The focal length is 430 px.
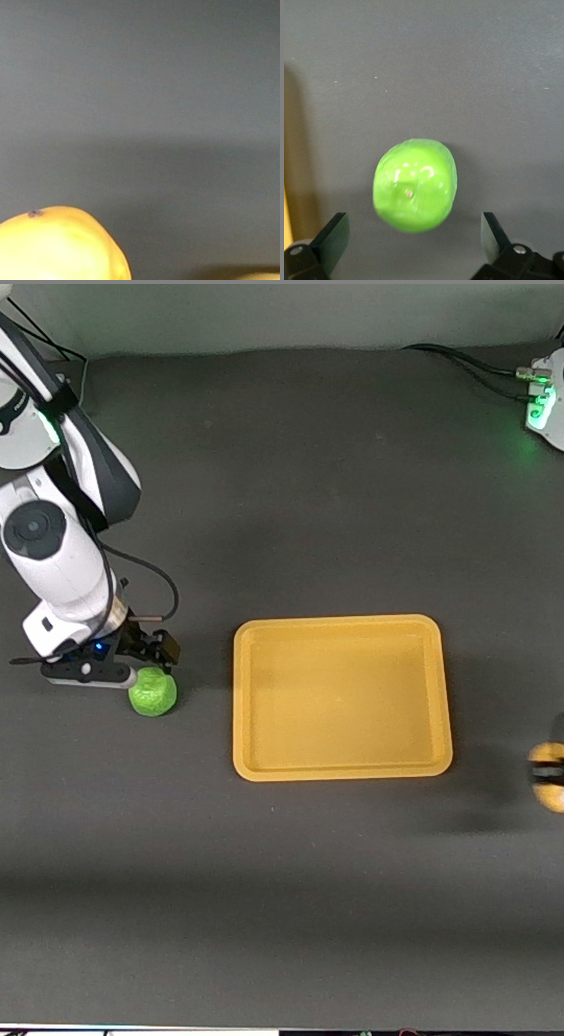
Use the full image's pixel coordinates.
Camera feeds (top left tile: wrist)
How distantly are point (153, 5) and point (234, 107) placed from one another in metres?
0.076

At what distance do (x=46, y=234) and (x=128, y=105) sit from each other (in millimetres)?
136

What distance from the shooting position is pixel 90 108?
257mm

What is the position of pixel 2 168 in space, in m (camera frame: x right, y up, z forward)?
(-0.083, -0.017, 0.252)

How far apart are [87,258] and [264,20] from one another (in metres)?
0.192

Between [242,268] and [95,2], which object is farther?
[242,268]

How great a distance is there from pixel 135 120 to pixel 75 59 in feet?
0.164

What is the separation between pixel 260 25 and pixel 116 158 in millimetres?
113

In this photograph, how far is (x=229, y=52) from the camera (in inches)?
10.55

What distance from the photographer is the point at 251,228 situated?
11.06 inches

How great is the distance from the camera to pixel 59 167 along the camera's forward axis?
0.257 m

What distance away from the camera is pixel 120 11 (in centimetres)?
25.5

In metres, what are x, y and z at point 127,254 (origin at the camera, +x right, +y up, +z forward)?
(-0.008, -0.073, 0.270)

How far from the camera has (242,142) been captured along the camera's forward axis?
0.275 metres

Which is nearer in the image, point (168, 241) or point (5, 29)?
point (5, 29)

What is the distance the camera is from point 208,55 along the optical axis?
26.6cm

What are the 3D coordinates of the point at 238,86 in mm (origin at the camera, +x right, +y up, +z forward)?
(57, 31, 271)

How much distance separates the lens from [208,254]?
0.278 m

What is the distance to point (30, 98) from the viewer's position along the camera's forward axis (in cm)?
25.1

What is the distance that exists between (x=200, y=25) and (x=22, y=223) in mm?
170

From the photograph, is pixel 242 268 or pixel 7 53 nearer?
pixel 7 53
